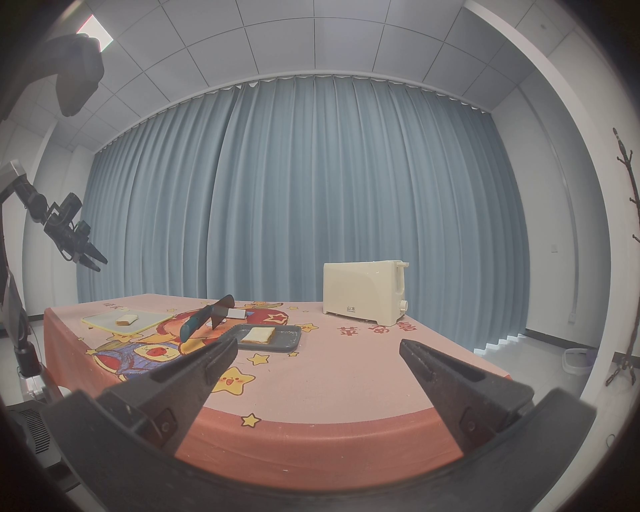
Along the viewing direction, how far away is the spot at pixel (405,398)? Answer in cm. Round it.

15 cm

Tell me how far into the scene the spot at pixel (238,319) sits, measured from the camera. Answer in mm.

457 mm

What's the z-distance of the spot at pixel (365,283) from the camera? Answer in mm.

435 mm

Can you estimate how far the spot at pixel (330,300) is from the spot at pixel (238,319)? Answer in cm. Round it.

28 cm

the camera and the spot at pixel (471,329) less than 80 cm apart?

no

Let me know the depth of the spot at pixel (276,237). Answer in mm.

1227 mm

